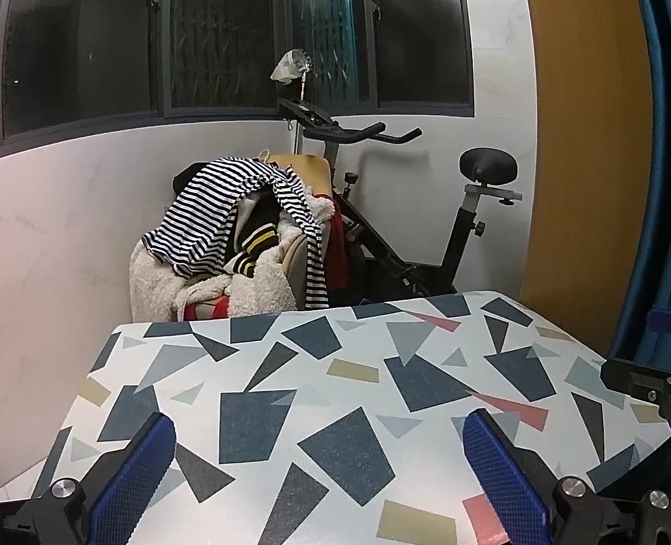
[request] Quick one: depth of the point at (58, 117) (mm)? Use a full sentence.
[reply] Judging by eye, the point at (58, 117) is 902 mm from the camera.
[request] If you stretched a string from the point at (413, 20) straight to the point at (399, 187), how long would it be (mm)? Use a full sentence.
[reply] The distance from the point at (413, 20) to the point at (399, 187) is 843 mm.
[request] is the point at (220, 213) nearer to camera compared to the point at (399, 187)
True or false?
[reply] True.
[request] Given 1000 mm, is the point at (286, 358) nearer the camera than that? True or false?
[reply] True.
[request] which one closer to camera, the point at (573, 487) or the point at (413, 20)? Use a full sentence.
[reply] For the point at (573, 487) versus the point at (413, 20), closer to the camera is the point at (573, 487).
